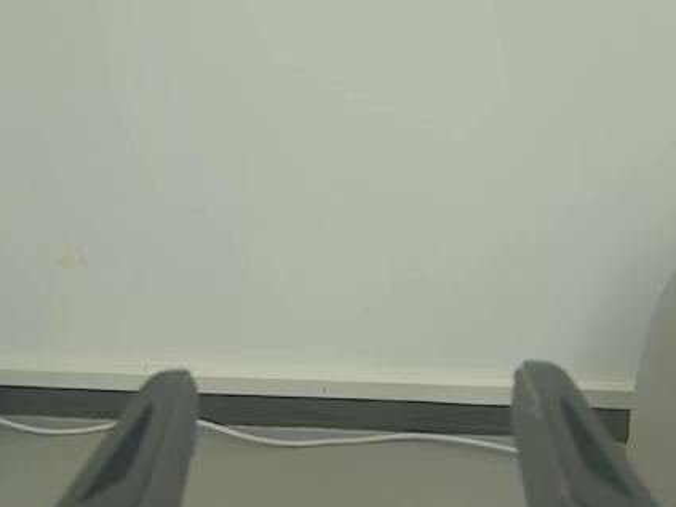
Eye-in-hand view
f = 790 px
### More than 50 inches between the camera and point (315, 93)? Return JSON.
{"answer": false}

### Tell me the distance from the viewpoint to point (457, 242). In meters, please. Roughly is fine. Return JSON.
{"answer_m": 0.76}

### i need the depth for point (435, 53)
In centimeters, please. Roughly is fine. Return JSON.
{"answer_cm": 68}

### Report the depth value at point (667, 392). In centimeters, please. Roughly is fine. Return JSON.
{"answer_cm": 51}

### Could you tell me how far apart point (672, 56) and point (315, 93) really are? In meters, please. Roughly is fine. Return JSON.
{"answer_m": 0.30}

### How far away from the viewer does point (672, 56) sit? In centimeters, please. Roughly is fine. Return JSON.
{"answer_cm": 64}

